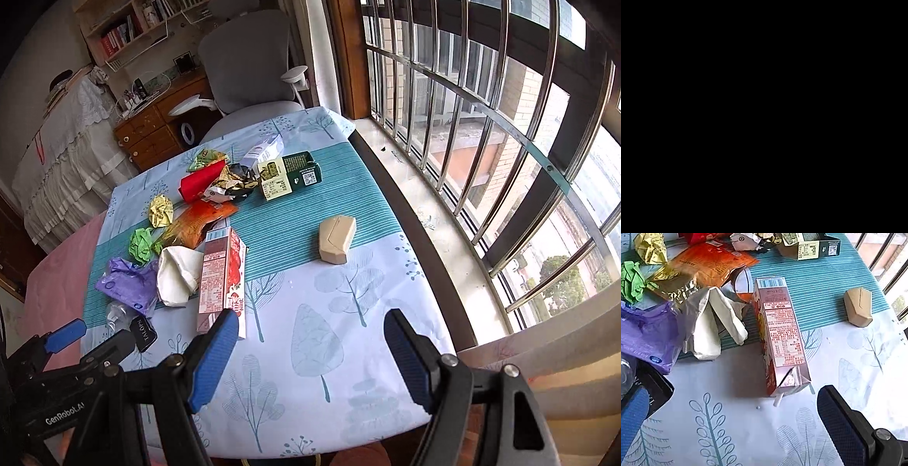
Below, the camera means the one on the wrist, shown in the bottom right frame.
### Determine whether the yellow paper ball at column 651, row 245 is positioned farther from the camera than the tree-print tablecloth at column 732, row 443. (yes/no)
yes

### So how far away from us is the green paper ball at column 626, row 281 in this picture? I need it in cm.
24.3 centimeters or so.

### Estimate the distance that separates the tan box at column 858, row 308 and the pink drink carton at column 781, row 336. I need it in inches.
~5.8 inches

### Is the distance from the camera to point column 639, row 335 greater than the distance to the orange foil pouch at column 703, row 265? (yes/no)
no

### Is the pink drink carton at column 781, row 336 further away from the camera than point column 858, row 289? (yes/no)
no

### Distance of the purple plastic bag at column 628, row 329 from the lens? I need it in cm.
About 21.7 centimeters.

